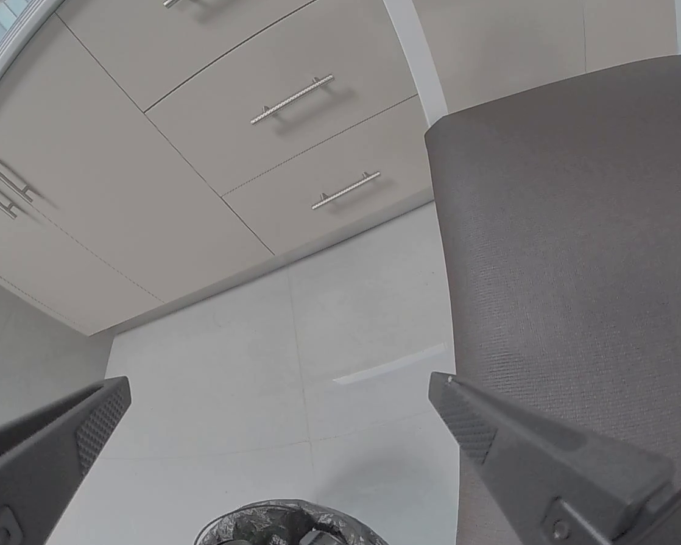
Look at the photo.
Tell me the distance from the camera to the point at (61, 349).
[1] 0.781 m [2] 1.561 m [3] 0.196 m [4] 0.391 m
1
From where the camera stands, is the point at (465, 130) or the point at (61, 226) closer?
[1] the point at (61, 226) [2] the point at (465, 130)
2
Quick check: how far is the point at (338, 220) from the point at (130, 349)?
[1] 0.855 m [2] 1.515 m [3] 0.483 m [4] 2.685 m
1
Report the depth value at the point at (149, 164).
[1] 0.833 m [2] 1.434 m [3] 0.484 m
3
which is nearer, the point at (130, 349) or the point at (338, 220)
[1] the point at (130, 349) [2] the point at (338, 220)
2
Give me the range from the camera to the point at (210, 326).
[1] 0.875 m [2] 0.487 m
1
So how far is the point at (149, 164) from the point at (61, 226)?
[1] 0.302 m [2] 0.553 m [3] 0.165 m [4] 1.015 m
1
